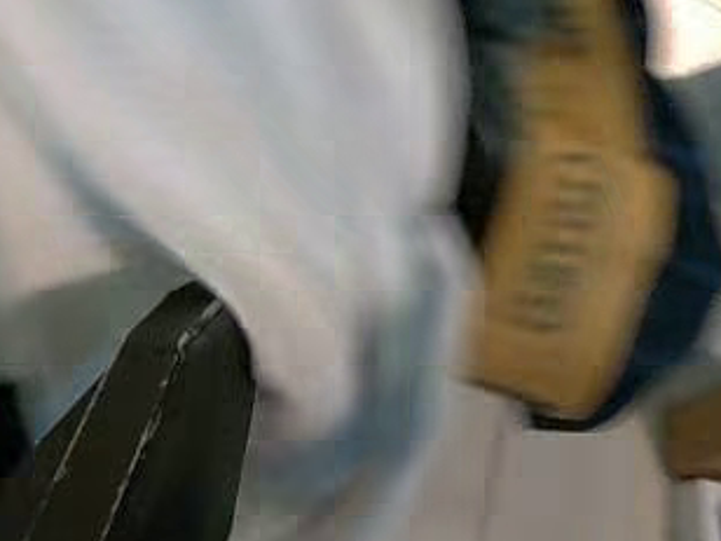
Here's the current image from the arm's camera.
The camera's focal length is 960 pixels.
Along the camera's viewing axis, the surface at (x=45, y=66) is 106 millimeters out.
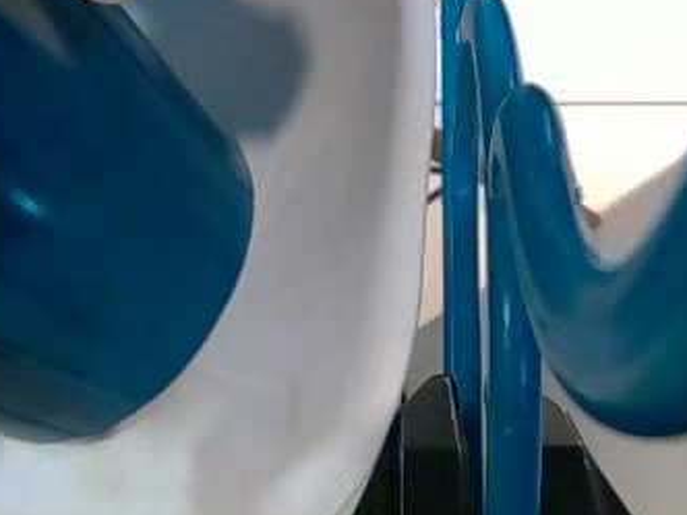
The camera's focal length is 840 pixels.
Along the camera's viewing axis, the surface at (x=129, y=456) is 462 millimeters out.
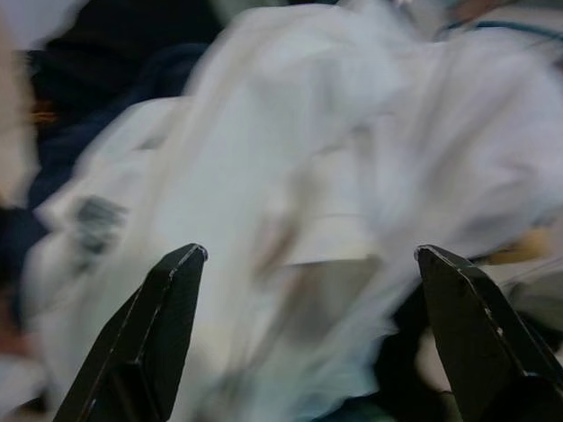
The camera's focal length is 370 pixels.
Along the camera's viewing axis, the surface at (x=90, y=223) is 193 millimeters out.
